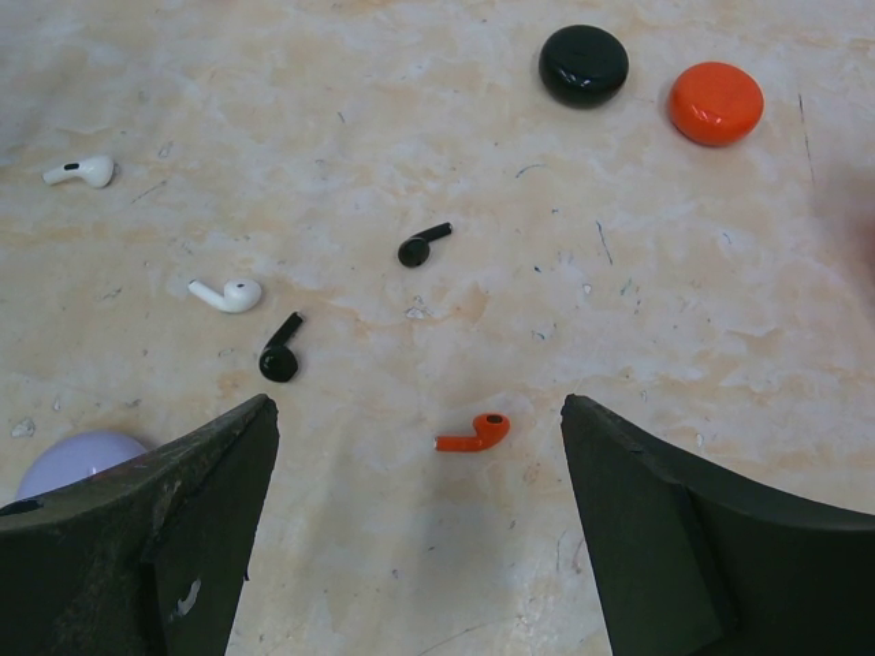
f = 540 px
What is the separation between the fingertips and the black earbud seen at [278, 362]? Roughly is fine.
10 cm
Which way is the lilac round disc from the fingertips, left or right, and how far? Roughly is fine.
Left: 13 cm
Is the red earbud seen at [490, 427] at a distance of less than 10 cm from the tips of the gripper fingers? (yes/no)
Yes
